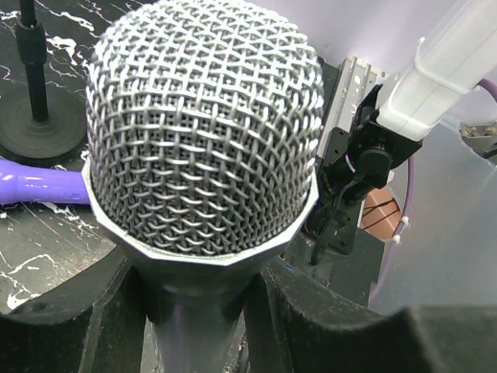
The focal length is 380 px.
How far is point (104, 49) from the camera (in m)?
0.070
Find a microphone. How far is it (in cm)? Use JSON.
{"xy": [204, 87], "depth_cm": 6.1}
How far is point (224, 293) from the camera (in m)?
0.096
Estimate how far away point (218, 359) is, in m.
0.132
